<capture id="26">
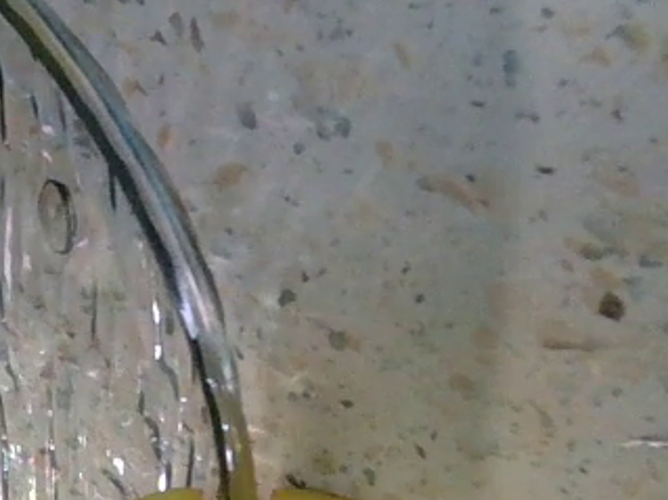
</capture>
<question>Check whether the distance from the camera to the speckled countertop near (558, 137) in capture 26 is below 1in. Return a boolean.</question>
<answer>false</answer>
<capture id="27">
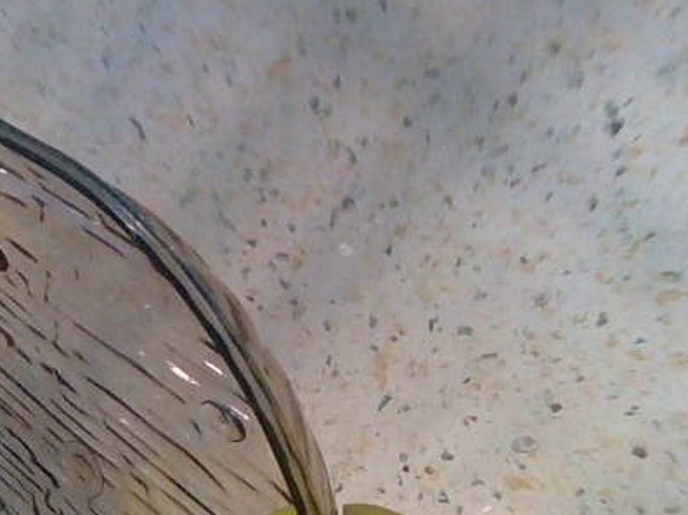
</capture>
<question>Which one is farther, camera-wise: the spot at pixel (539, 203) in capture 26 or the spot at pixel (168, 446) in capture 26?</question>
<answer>the spot at pixel (168, 446) in capture 26</answer>
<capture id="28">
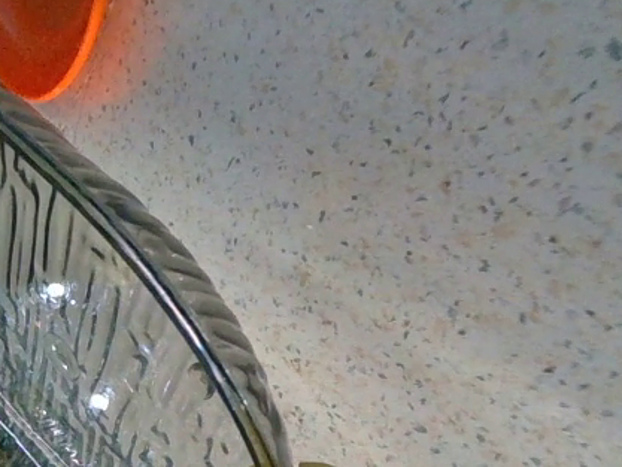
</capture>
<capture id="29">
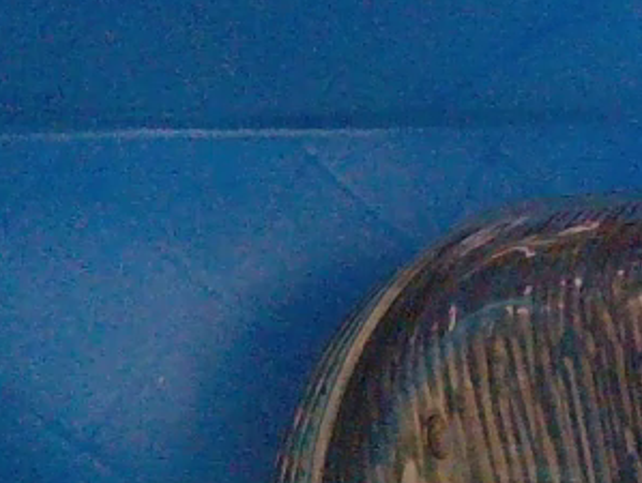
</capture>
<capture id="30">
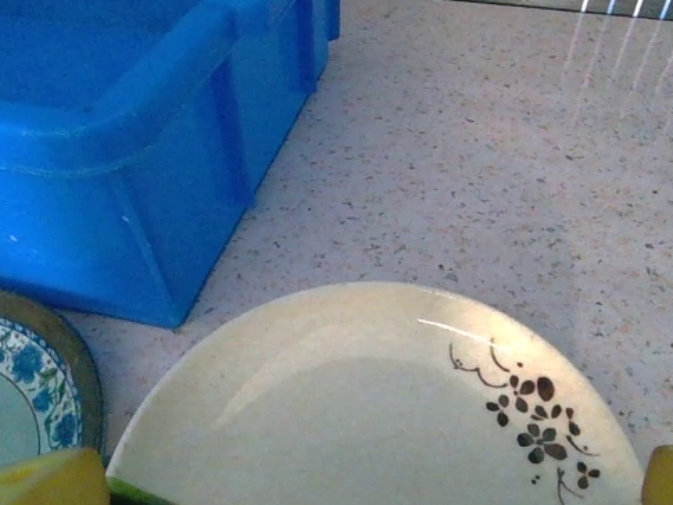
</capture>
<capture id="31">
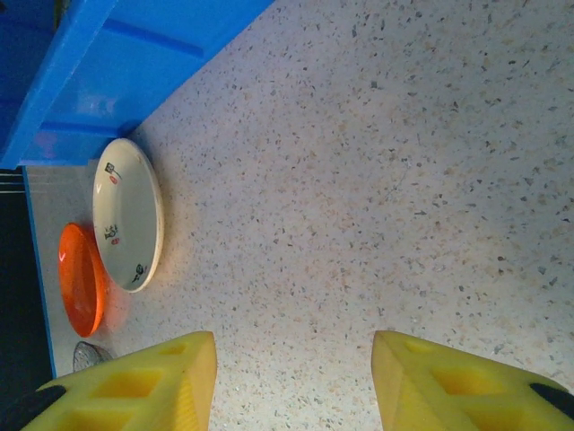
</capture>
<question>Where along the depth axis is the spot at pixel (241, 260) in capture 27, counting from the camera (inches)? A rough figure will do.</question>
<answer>7in</answer>
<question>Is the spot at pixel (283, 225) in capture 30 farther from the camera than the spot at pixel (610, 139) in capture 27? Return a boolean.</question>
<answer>true</answer>
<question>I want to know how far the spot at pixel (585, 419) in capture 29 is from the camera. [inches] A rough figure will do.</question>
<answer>6in</answer>
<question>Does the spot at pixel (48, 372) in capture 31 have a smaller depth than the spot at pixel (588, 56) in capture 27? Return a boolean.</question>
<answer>false</answer>
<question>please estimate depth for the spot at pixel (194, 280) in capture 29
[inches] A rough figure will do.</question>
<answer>6in</answer>
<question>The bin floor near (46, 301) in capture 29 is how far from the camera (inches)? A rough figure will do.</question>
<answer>6in</answer>
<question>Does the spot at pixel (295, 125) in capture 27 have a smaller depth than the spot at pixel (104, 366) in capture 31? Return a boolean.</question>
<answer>false</answer>
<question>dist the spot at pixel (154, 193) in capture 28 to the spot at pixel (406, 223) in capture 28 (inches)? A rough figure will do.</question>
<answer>5in</answer>
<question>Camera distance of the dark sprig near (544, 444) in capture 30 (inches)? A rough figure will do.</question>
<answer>7in</answer>
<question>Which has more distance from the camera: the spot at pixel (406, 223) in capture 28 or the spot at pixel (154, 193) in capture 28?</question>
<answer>the spot at pixel (154, 193) in capture 28</answer>
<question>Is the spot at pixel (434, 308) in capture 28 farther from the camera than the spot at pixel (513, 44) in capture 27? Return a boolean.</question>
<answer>true</answer>
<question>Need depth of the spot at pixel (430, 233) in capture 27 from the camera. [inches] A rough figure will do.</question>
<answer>6in</answer>
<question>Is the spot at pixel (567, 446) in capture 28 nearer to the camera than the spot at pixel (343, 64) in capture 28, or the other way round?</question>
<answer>the spot at pixel (567, 446) in capture 28</answer>
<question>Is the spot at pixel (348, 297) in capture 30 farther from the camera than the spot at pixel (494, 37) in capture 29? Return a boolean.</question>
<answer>true</answer>
